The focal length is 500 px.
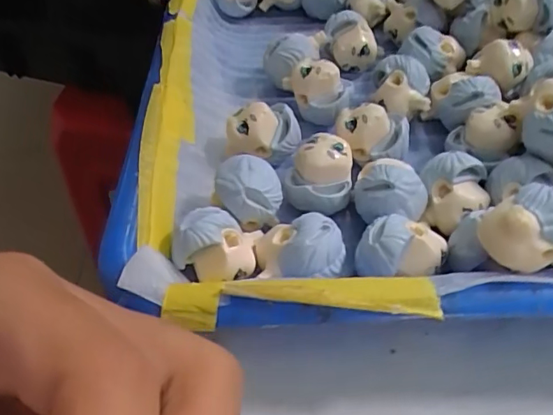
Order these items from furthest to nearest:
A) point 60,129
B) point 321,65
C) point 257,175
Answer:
point 60,129
point 321,65
point 257,175

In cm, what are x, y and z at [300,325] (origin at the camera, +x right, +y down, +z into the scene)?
(0.6, 3.2, 13.6)

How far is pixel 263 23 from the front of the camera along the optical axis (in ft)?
0.884

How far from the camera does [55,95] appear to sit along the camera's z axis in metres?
0.680

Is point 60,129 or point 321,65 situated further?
point 60,129

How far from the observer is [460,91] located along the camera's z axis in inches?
7.64

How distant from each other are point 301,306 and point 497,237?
5.4cm

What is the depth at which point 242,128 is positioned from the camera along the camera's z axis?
187mm

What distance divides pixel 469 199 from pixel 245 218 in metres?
0.073

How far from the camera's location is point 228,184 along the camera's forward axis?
0.161 m

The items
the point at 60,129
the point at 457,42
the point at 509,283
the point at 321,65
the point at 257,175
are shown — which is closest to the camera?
the point at 509,283

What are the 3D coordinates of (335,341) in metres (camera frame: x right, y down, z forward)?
(0.016, 0.037, 0.139)

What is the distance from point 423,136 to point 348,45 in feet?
0.172

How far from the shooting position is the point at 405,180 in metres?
0.164

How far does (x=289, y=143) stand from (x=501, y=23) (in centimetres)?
10.8

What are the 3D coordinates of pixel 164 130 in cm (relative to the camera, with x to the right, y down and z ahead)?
(-4.2, -2.9, 18.9)

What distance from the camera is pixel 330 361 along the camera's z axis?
143 mm

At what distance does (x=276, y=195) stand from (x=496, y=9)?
130 mm

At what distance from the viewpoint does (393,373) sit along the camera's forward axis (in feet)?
0.474

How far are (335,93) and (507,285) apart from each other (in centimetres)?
10.0

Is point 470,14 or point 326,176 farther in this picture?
point 470,14

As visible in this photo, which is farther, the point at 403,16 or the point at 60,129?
the point at 60,129

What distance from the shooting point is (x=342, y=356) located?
5.57 inches
